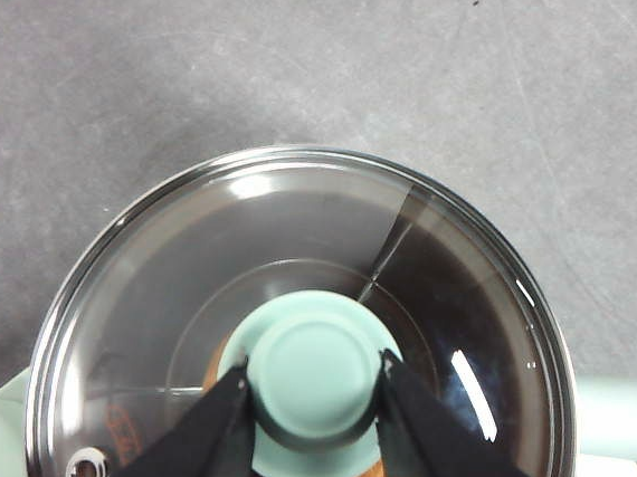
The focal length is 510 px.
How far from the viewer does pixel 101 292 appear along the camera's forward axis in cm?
15.6

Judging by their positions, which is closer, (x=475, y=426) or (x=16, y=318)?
(x=475, y=426)

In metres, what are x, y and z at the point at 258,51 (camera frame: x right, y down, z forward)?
(-0.042, -0.130, 0.358)

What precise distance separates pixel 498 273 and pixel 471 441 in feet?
0.31

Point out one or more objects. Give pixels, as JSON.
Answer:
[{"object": "glass", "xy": [286, 237]}]

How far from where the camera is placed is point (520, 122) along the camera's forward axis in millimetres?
351

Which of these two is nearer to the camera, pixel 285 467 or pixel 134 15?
pixel 285 467

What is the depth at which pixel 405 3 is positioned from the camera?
378 millimetres

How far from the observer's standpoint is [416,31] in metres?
0.37

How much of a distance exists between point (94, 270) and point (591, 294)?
0.937 ft

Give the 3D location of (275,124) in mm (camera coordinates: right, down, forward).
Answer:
(-29, -76, 341)

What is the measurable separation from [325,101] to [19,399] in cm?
24.8

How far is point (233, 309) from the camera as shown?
17.2cm

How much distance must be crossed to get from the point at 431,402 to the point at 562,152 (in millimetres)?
302

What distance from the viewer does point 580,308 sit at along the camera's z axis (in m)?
0.31

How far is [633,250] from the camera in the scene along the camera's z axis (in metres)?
0.33

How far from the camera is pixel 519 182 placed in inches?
13.23

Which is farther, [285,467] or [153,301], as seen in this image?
[153,301]
